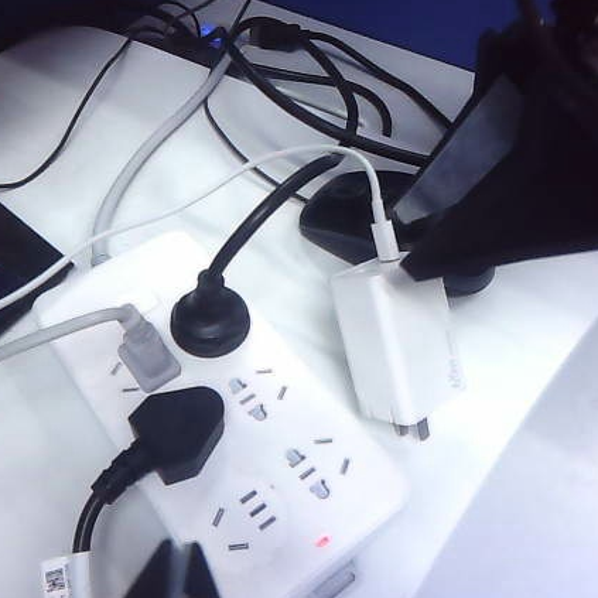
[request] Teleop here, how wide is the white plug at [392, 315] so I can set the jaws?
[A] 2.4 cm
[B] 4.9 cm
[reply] [B]
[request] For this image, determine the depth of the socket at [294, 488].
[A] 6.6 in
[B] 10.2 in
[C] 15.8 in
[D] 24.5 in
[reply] [B]
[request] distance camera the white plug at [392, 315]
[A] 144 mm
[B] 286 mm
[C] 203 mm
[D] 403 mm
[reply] [B]
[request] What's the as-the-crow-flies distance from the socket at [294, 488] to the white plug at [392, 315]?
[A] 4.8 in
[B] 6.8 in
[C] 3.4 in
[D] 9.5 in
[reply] [C]
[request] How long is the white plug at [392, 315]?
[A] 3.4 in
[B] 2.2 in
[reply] [A]
